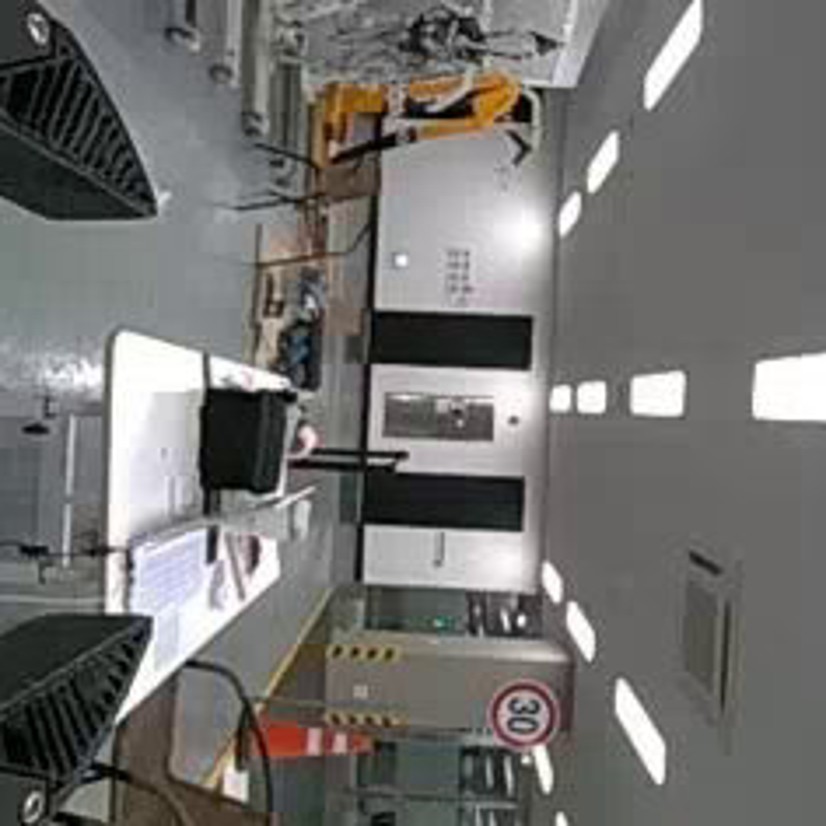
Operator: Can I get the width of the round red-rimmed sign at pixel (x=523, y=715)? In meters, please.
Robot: 0.456 meters
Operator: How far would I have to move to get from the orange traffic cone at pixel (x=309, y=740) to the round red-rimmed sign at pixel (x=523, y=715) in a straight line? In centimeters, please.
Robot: 142.0 centimeters
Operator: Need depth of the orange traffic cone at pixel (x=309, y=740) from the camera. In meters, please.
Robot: 4.707 meters
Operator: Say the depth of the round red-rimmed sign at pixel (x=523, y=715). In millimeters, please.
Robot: 5061 millimeters
